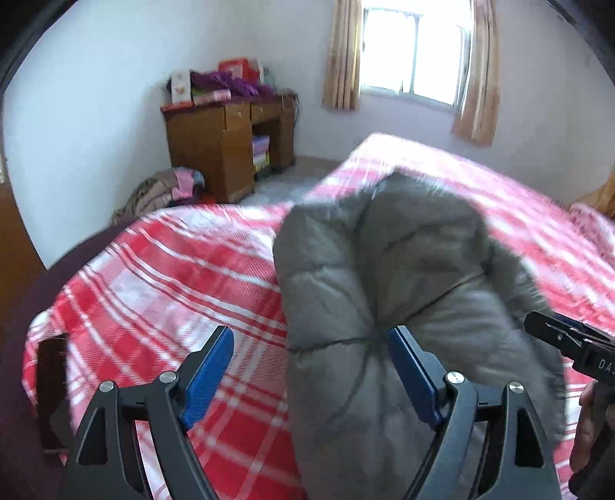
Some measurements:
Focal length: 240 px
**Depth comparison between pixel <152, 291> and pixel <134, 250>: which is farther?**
pixel <134, 250>

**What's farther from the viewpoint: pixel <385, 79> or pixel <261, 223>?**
pixel <385, 79>

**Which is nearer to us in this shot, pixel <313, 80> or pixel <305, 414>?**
pixel <305, 414>

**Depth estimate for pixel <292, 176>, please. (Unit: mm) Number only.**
2061

